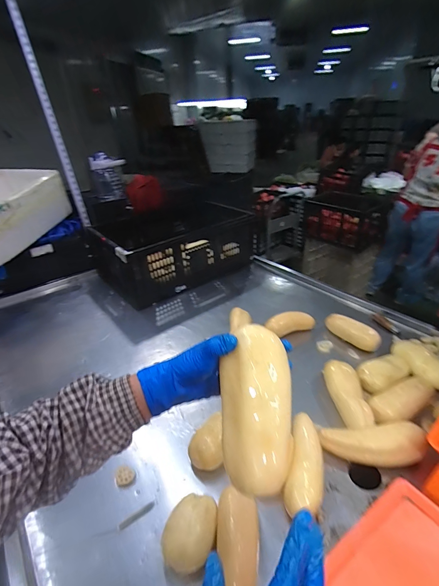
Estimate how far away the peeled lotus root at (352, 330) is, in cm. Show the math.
Edge pixels: (324, 320), (380, 345)
True size ~ 18.5 cm
Size in the image = sqrt((380 - 324)**2 + (345 - 320)**2) = 61 px
Focal length ~ 300 px
Depth = focal length * true size / size in the image = 300 * 18.5 / 61 = 91.0 cm
